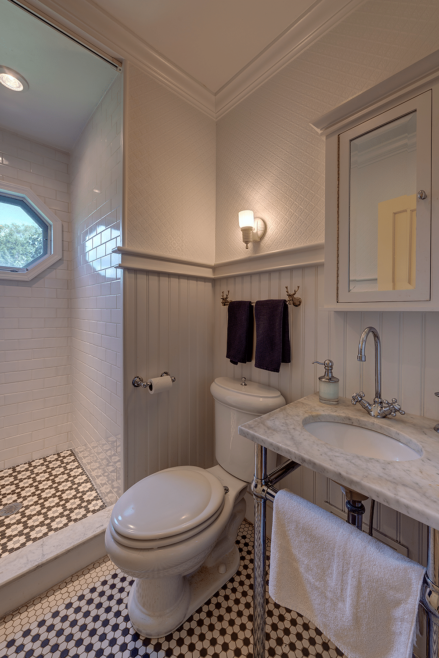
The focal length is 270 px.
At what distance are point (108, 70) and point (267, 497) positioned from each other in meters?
2.13

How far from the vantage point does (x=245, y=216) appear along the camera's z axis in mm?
1449

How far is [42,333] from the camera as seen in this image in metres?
2.09

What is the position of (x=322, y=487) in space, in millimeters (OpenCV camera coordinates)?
(470, 725, 1213)

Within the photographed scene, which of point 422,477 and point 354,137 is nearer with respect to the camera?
point 422,477

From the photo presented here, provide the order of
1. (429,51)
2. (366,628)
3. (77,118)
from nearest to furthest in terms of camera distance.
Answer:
(366,628)
(429,51)
(77,118)

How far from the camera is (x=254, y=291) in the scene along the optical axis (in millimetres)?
1536

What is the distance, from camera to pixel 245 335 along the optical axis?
1502 mm

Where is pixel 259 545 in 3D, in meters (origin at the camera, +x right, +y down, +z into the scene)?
(0.13, 0.69, 0.84)

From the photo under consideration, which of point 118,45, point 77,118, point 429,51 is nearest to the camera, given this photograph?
point 429,51

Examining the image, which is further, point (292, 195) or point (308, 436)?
point (292, 195)

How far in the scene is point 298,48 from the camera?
1.32m

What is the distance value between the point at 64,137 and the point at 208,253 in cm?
147

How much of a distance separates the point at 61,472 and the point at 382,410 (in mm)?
2115

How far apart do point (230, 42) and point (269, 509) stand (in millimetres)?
2456

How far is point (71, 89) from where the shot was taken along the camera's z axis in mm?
1578

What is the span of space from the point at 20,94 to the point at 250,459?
2.48 meters

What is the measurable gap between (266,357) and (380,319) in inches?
21.2

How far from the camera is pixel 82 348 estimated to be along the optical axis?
6.38ft

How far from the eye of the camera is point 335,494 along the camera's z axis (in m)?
1.17

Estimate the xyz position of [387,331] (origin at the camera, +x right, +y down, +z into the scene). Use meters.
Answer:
(0.65, 0.01, 1.02)

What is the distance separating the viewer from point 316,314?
1.25m

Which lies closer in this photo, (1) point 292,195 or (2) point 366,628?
(2) point 366,628
